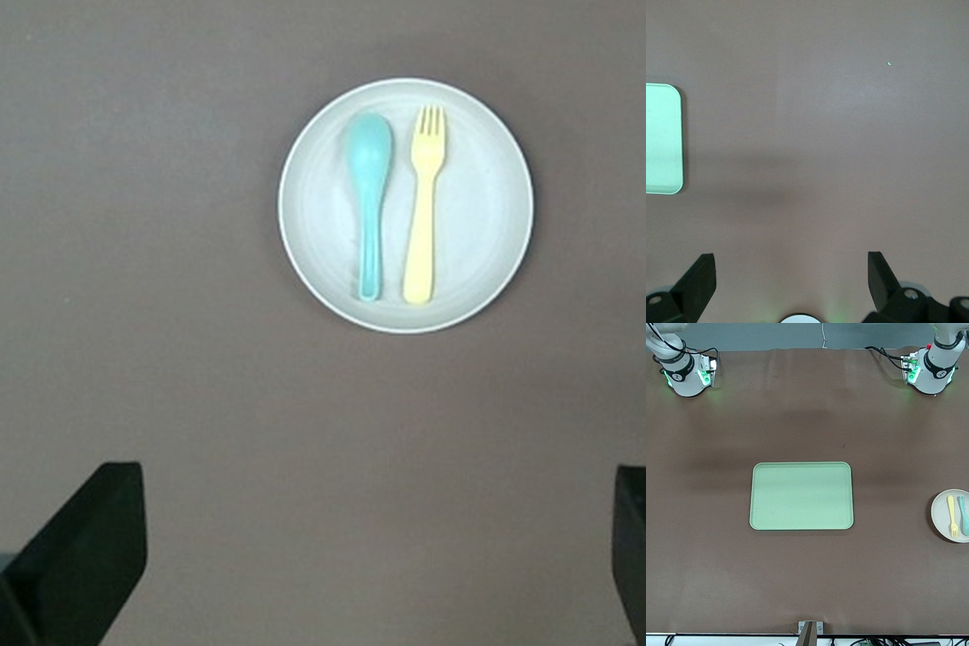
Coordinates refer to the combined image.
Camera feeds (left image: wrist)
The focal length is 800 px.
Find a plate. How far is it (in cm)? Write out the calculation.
Position in the image: (321, 209)
Opposite edges: (278, 206), (535, 206)
Size in the image = 535 − 278 = 257 px
True size ≈ 20.3 cm
Distance from the camera = focal length × true size ÷ size in the image = 800 × 20.3 ÷ 257 = 63.2 cm
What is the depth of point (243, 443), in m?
0.649
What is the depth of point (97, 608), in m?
0.130
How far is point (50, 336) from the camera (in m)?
0.649
